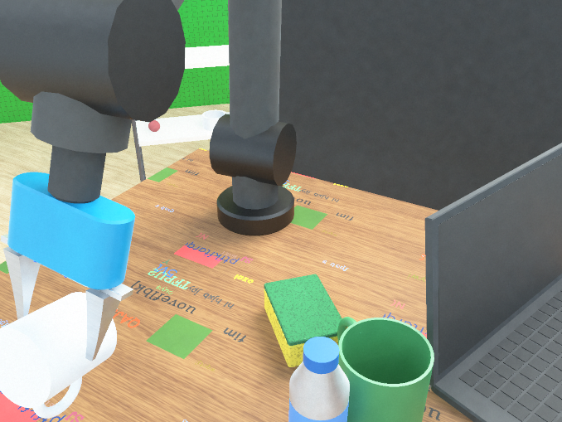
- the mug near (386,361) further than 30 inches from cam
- No.
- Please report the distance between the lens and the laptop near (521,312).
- 27 inches.
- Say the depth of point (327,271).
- 30 inches.
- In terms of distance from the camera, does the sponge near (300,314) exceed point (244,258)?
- No.
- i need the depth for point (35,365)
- 18 inches.
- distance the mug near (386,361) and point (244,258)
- 11 inches.
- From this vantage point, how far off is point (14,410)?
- 22 inches.
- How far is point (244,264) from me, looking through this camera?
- 31 inches.
